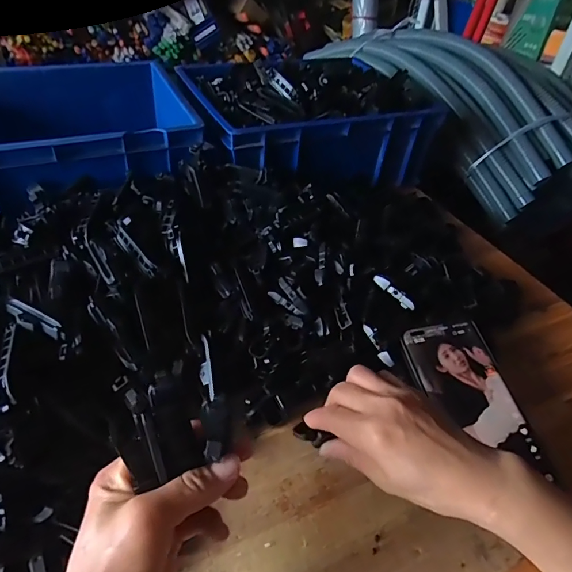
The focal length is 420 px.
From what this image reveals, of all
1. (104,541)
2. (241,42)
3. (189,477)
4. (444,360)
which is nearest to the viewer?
(104,541)

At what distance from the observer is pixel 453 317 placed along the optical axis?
1.348ft

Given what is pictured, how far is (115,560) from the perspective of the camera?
7.62 inches

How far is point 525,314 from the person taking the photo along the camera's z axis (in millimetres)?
478

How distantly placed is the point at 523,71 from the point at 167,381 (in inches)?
33.02

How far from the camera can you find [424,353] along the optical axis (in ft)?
1.260

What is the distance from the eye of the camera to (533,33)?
36.61 inches

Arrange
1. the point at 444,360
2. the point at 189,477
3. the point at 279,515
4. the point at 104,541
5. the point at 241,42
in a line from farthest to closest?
the point at 241,42 → the point at 444,360 → the point at 279,515 → the point at 189,477 → the point at 104,541

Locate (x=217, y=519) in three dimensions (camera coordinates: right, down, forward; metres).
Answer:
(-0.040, 0.137, 0.248)

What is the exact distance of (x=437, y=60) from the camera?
0.817 meters

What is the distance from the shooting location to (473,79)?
78.3 cm

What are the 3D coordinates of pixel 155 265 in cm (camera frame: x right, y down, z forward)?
(-12.1, -1.9, 39.1)

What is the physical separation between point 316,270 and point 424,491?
0.221 m

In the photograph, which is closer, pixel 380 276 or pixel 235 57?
pixel 380 276

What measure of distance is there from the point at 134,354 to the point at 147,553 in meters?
0.180

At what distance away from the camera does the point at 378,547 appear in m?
0.303

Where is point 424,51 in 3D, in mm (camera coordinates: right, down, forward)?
(274, -463, 836)

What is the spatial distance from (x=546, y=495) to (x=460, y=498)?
0.053 meters

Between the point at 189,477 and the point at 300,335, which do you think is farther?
the point at 300,335

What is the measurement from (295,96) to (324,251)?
0.260m

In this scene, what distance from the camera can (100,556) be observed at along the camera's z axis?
196 mm

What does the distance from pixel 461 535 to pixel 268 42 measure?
6.021 feet
